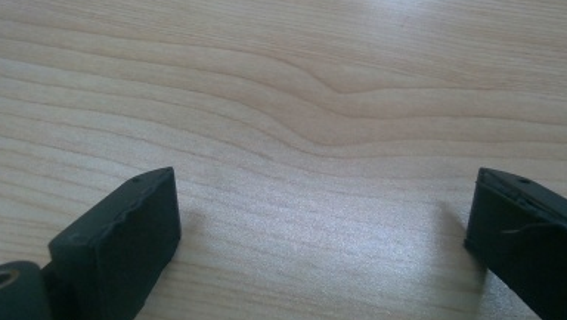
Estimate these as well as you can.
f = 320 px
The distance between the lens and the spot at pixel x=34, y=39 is 0.143 m.
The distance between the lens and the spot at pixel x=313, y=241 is 0.099 m.
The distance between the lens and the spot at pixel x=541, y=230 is 0.062 m.
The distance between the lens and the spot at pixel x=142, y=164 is 0.112 m.
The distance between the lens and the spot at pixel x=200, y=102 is 0.124 m.
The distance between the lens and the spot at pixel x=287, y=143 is 0.114 m.
